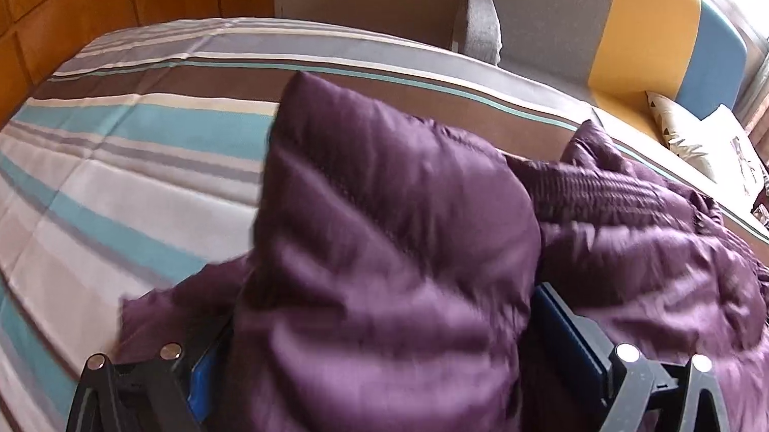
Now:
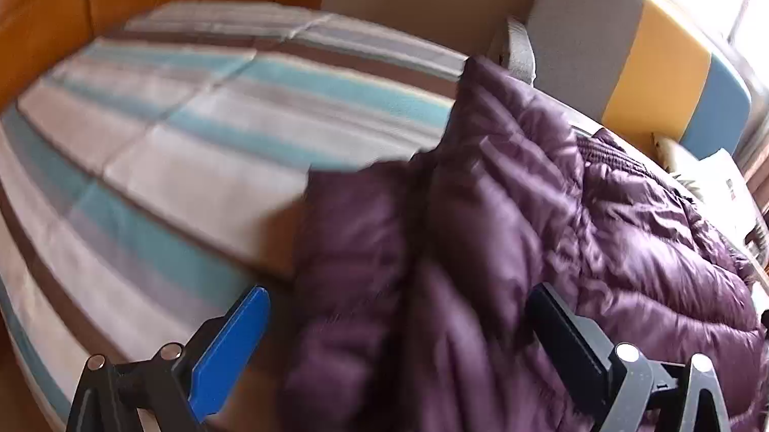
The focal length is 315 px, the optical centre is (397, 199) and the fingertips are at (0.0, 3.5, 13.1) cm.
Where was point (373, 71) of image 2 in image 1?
[250, 95]
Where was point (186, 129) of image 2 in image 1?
[64, 218]
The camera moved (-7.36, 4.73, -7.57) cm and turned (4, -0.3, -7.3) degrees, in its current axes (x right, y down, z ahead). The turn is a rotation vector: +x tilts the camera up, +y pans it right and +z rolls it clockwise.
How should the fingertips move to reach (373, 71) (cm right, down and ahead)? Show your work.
Same point in image 1: (250, 95)
Lens distortion: too large to triangulate
Depth ≈ 29.5 cm
Right of the camera ≈ -2.4 cm
Down from the camera ≈ -12.7 cm
Offset = (right, down, depth) - fingertips = (-2.4, -12.7, 29.5) - (0.0, 3.5, 13.1) = (-2.4, -16.2, 16.4) cm
Is that point where the fingertips would close? no
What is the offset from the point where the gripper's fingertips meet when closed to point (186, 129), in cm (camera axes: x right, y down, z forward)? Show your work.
Same point in image 1: (64, 218)
Lens distortion: too large to triangulate
Depth ≈ 19.9 cm
Right of the camera ≈ -16.3 cm
Down from the camera ≈ -5.4 cm
Offset = (right, down, depth) - fingertips = (-16.3, -5.4, 19.9) - (0.0, 3.5, 13.1) = (-16.3, -8.9, 6.8) cm
Is that point where the fingertips would close? no
